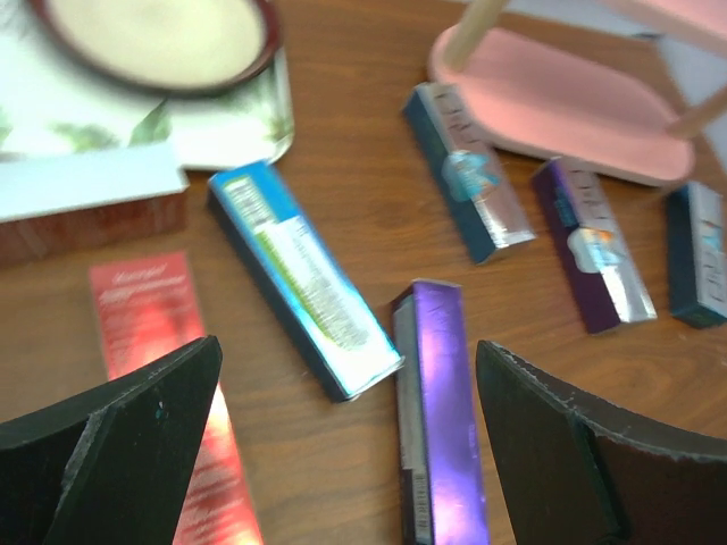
Now find how far the red carton at 148,318 is from the teal carton at 301,278. I need it in cm. Return JSON.
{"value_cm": 10.1}

does point 551,497 sit further than 4 cm away from the lens
Return JSON.
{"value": true}

which is nearer, the teal carton at 301,278 or the red carton at 148,318
Return JSON.
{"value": "red carton"}

